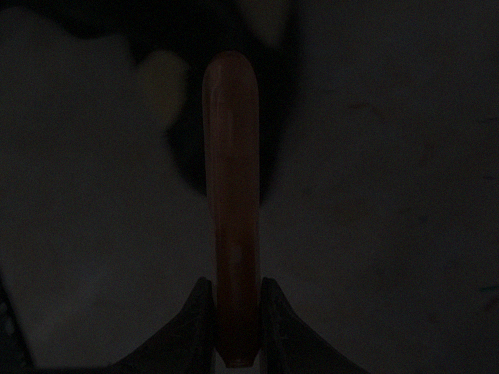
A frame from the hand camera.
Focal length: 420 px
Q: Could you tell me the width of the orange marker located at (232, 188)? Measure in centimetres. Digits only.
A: 1.3
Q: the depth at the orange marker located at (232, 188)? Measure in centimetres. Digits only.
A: 10.4
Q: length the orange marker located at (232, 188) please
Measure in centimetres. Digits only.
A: 8.8
